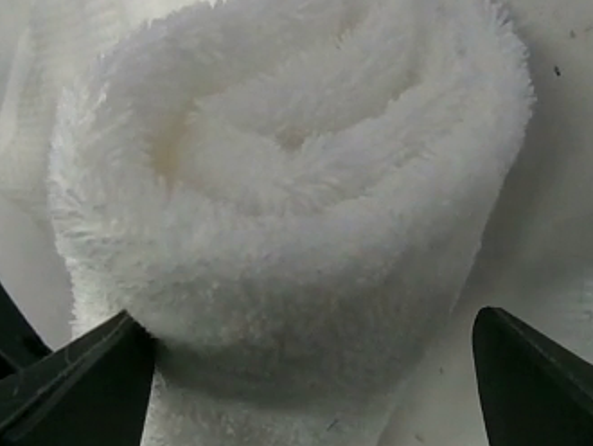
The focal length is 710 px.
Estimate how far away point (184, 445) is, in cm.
15.8
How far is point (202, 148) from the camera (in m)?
0.127
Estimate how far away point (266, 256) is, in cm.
12.1
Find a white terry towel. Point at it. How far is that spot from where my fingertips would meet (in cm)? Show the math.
Where the fingertips would meet: at (313, 326), depth ≈ 14.9 cm
White terry towel: at (263, 121), depth ≈ 12.9 cm
Forward = object depth − fingertip depth = 12.9 − 14.9 = -2.0 cm
Right of the fingertips ≈ -0.9 cm
Down from the fingertips ≈ -4.0 cm
Distance = √(forward² + right² + down²) = √((-2.0)² + (-0.9)² + (-4.0)²) = 4.6 cm
